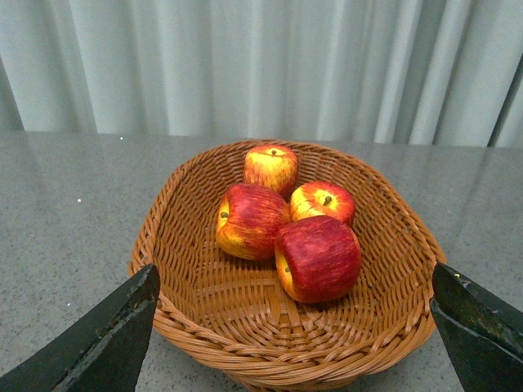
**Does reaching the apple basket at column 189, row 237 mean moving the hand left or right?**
left

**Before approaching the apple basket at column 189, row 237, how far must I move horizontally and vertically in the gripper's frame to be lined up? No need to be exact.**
left by 81 mm; down by 127 mm

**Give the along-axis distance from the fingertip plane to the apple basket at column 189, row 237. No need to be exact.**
approx. 189 mm

